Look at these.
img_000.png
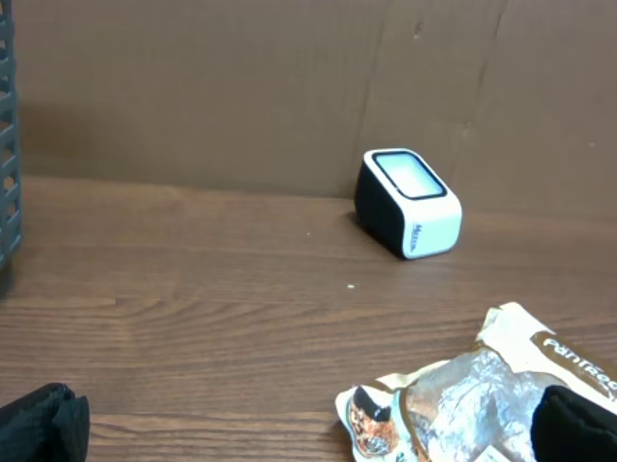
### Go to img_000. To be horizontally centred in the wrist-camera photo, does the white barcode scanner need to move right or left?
left

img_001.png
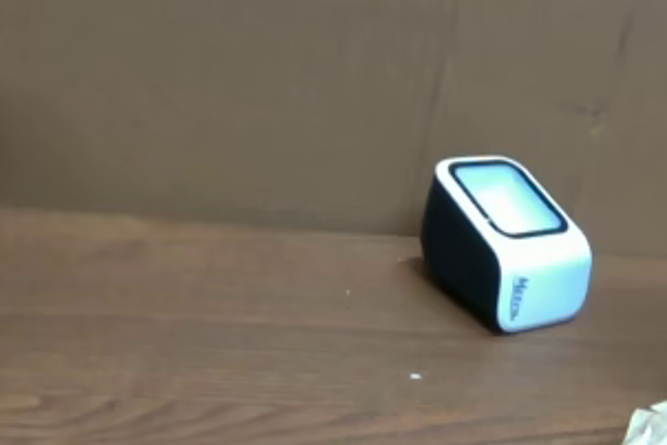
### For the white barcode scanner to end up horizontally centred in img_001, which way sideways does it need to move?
left

